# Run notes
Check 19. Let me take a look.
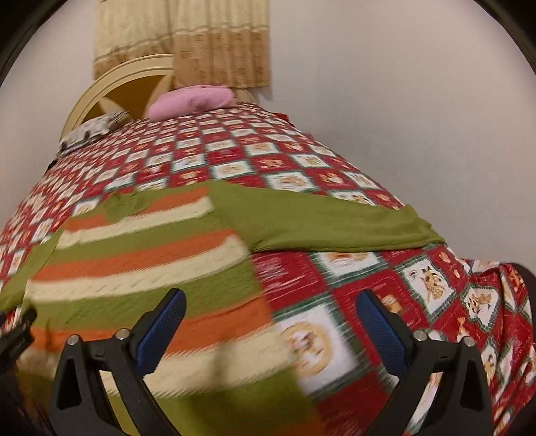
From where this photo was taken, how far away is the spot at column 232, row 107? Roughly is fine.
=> I'd say 106cm.
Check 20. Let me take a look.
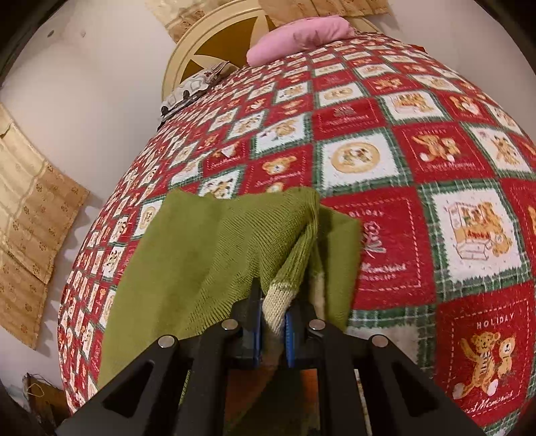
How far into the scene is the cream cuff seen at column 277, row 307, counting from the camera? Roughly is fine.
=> I'd estimate 9cm.
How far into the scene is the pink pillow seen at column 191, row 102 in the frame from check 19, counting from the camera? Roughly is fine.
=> Roughly 95cm.
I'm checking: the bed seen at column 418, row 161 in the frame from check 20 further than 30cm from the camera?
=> No.
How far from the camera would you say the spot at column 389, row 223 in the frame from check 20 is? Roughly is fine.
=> 13cm or so.
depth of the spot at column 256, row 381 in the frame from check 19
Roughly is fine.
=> Close to 13cm.
